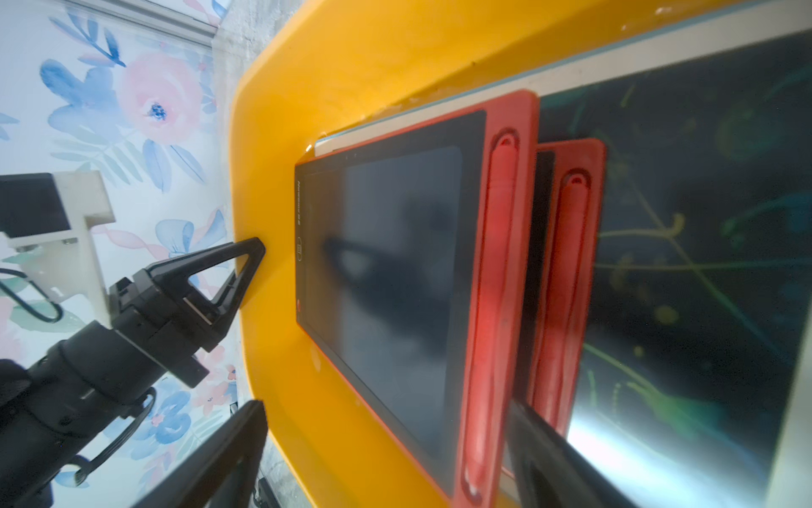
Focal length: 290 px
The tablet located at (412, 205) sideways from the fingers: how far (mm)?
right: 9mm
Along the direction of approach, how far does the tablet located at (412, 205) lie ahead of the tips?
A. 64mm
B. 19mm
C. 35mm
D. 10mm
A. 64mm
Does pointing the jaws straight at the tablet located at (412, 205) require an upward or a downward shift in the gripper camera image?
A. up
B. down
A. up
